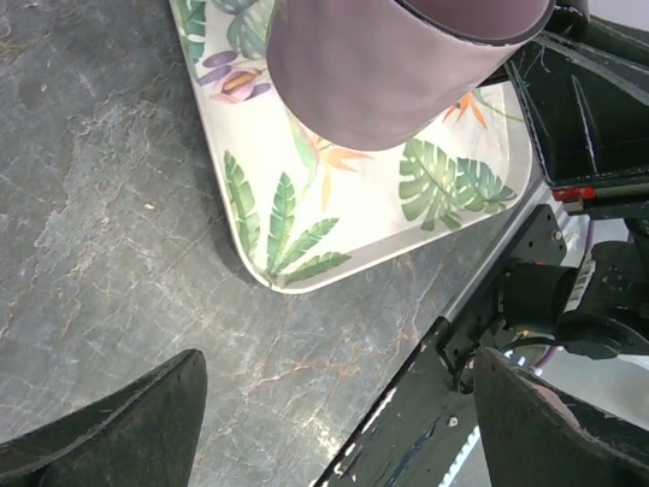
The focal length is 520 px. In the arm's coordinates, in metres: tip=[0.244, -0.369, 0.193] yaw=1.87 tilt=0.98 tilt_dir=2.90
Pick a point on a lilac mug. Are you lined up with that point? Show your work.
Lilac mug: pixel (376, 60)
Going straight down, the gripper lands at: (145, 301)
Error right in the image ≈ 0.029 m
Error up in the image ≈ 0.091 m
Image right, in the arm's axes = (cos(yaw), sin(yaw)) = (cos(1.87), sin(1.87)) = (-0.295, 0.956)
Image up, in the arm's axes = (-sin(yaw), cos(yaw)) = (-0.956, -0.295)
Move = error right × image right + error up × image up = 0.029 × (-0.295, 0.956) + 0.091 × (-0.956, -0.295) = (-0.096, 0.001) m
Goal = tip + move = (0.244, -0.369) + (-0.096, 0.001) = (0.148, -0.368) m
Length of the move = √((-0.096)² + 0.001²) = 0.096 m
Lined up (within 0.02 m)? 0.096 ≥ 0.02, so no
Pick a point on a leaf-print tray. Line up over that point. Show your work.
Leaf-print tray: pixel (334, 207)
Going straight down, the gripper lands at: (145, 301)
Error right in the image ≈ 0.128 m
Error up in the image ≈ 0.055 m
Image right, in the arm's axes = (cos(yaw), sin(yaw)) = (cos(1.87), sin(1.87)) = (-0.295, 0.956)
Image up, in the arm's axes = (-sin(yaw), cos(yaw)) = (-0.956, -0.295)
Move = error right × image right + error up × image up = 0.128 × (-0.295, 0.956) + 0.055 × (-0.956, -0.295) = (-0.090, 0.106) m
Goal = tip + move = (0.244, -0.369) + (-0.090, 0.106) = (0.154, -0.263) m
Length of the move = √((-0.090)² + 0.106²) = 0.139 m
Lined up before the move (within 0.02 m)? 0.139 ≥ 0.02, so no
